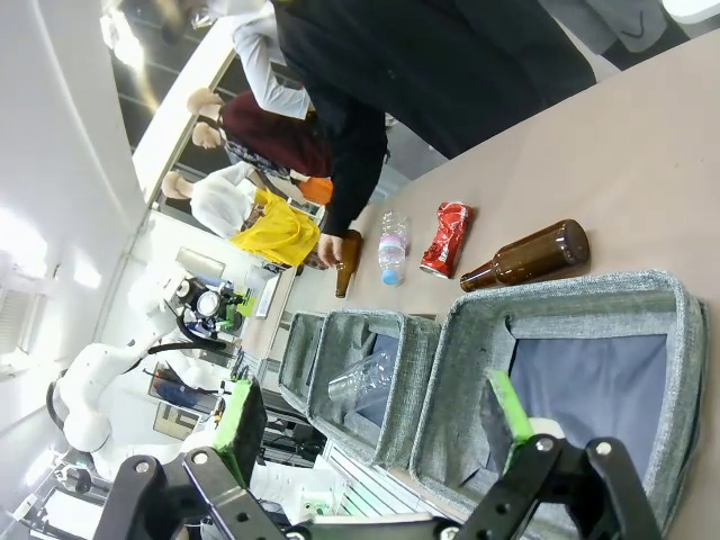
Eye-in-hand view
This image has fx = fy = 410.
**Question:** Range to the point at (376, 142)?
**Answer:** The point at (376, 142) sits about 36.2 in away.

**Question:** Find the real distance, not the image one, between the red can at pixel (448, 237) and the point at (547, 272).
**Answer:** Roughly 8.9 in.

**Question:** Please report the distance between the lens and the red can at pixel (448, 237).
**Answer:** It's 25.2 in away.

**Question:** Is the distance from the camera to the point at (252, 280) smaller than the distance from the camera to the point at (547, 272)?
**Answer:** no

